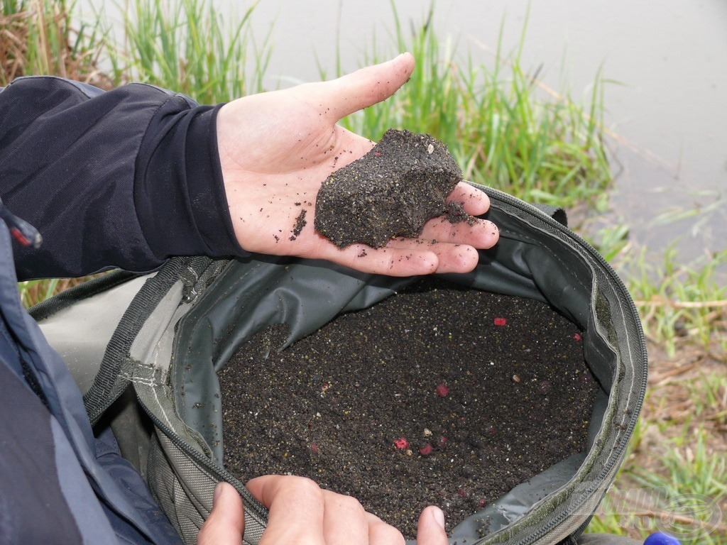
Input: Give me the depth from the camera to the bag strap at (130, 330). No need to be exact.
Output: Somewhere near 24 inches.
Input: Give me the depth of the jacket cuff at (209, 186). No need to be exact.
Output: Somewhere near 26 inches.
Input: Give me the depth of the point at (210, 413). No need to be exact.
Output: Somewhere near 27 inches.
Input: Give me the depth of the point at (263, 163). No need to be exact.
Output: Somewhere near 27 inches.
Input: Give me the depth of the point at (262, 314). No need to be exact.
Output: Somewhere near 29 inches.
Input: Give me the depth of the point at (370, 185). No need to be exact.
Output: Somewhere near 27 inches.
